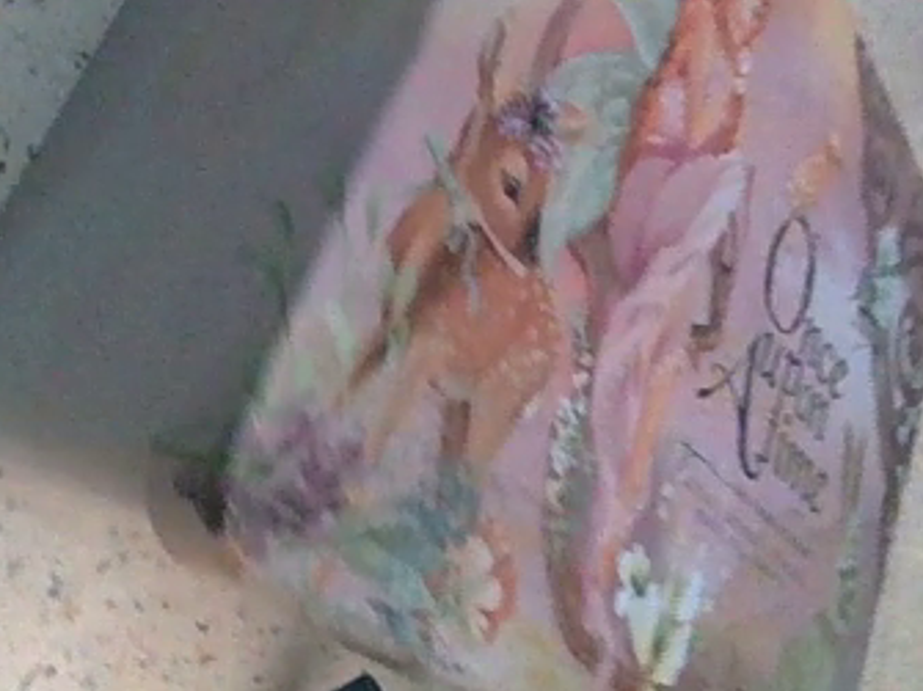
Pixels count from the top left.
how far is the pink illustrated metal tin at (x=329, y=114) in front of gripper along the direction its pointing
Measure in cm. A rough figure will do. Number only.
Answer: 7
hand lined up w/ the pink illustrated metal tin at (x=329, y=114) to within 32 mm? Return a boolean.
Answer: true
